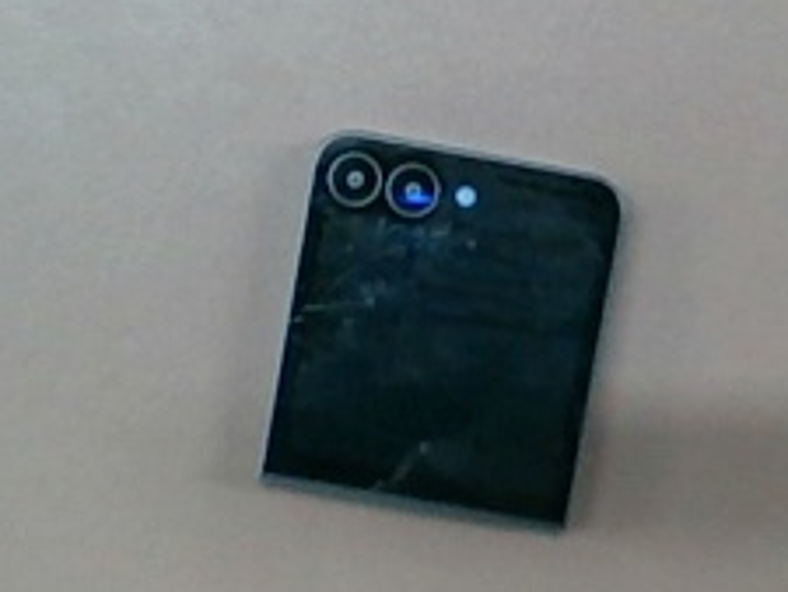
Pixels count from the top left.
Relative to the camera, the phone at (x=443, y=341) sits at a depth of 0.308 metres.
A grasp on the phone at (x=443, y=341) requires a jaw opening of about 0.070 metres.
